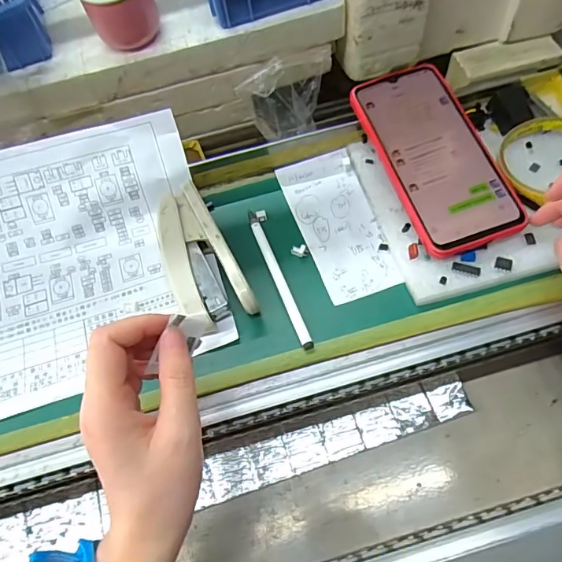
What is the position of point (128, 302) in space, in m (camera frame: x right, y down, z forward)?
(-0.115, 0.016, 0.352)

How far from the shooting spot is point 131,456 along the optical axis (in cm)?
22.1

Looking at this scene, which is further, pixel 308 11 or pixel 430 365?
pixel 308 11

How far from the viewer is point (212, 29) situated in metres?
0.443

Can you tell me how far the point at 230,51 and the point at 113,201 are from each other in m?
0.194

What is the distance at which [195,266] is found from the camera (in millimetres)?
340

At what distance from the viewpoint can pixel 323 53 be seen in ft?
1.574

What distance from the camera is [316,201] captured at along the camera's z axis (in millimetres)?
388

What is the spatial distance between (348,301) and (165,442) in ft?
0.555

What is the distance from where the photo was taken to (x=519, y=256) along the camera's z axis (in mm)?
335

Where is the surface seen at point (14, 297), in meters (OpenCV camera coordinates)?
(-0.207, 0.013, 0.361)

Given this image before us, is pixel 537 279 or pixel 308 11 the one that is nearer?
pixel 537 279

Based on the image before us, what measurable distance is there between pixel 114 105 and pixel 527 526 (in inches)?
19.13

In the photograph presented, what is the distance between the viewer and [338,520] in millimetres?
377

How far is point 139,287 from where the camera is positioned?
1.180 ft

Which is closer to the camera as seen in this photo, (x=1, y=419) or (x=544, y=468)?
(x=1, y=419)

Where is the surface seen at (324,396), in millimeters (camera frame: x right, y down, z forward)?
(30, 80, 324)

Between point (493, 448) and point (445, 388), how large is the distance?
60mm

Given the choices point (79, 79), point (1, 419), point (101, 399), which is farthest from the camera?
point (79, 79)

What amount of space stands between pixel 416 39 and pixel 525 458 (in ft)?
1.348

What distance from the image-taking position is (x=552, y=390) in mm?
412

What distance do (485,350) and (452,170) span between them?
135 millimetres

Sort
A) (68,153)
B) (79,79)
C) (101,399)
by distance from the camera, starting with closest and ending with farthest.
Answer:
(101,399) < (68,153) < (79,79)
